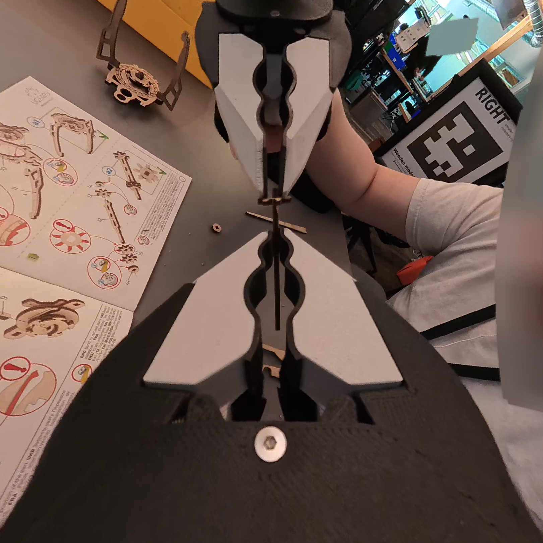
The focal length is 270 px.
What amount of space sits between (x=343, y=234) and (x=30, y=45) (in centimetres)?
42.1

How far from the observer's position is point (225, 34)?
5.87 inches

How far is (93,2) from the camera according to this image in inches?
11.61

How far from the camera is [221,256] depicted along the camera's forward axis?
10.47 inches

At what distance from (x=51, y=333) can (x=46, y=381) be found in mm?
24

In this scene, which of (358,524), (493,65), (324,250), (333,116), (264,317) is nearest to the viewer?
(358,524)

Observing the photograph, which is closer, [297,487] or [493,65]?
[297,487]

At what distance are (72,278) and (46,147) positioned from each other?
107 millimetres

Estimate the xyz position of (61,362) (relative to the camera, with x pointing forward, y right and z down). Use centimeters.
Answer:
(14.7, -10.9, 4.6)

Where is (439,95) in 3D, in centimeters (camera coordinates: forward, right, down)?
(62.9, 41.5, -43.6)

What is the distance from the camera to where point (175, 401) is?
0.209ft

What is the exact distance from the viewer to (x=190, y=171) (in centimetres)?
28.5

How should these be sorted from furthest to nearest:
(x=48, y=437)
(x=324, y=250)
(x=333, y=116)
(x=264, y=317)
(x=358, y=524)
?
(x=324, y=250)
(x=333, y=116)
(x=264, y=317)
(x=48, y=437)
(x=358, y=524)

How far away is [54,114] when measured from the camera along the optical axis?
0.214 meters

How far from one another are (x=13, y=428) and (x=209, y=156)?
281mm

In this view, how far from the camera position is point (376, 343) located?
74 millimetres

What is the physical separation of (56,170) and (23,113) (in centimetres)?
5.1

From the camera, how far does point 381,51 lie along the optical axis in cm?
345.9

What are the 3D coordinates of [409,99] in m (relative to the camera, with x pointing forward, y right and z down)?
(4.059, 2.200, -2.743)

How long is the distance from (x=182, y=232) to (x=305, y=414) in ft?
0.644

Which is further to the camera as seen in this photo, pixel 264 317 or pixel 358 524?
pixel 264 317

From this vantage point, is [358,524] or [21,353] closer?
[358,524]

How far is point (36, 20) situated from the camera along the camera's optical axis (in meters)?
0.238
